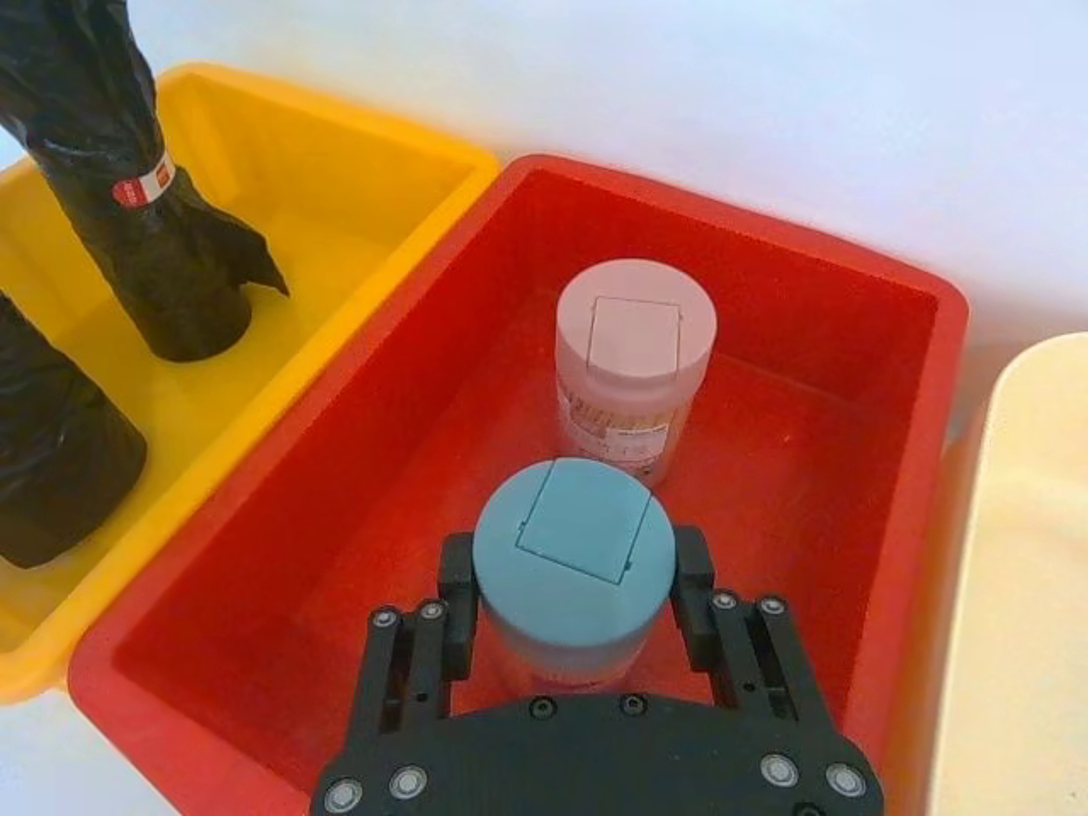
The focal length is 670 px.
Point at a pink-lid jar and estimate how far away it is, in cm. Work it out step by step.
Location: (636, 327)
Opposite edges: (556, 338), (698, 390)
Span in the image = √((698 - 556)² + (390 - 338)²) = 151 px
Physical span ≈ 4.7 cm
Distance = focal length × physical span / span in the image = 670 × 4.7 / 151 = 20.9 cm
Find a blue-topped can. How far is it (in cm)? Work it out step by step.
Location: (575, 544)
Opposite edges: (522, 659), (617, 469)
Span in the image = √((617 - 522)² + (659 - 469)²) = 212 px
Physical span ≈ 4.9 cm
Distance = focal length × physical span / span in the image = 670 × 4.9 / 212 = 15.5 cm
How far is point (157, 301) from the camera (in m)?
0.27
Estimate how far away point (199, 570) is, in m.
0.18
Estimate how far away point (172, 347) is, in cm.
28.9
